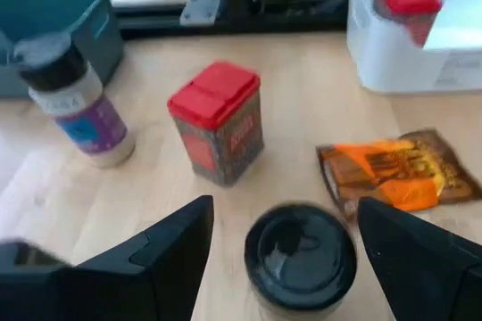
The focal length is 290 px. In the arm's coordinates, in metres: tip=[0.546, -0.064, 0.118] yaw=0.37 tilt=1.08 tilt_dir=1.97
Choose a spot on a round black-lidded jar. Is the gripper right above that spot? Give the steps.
Round black-lidded jar: at (301, 257)
Going straight down, the gripper lands at: (285, 227)
Offset right in the image ~ 0.006 m
Offset up in the image ~ -0.013 m
Image right, in the arm's axes = (cos(yaw), sin(yaw)) = (cos(0.37), sin(0.37)) = (0.932, 0.362)
Image up, in the arm's axes = (-sin(yaw), cos(yaw)) = (-0.362, 0.932)
Move = offset right * image right + offset up * image up = 0.006 * (0.932, 0.362) + (-0.013) * (-0.362, 0.932) = (0.010, -0.010) m
New position = tip + move = (0.546, -0.064) + (0.010, -0.010) = (0.556, -0.074) m
Length of the move = sqrt(0.010**2 + (-0.010)**2) = 0.014 m
Lined up (within 0.02 m)? 0.014 < 0.02, so yes
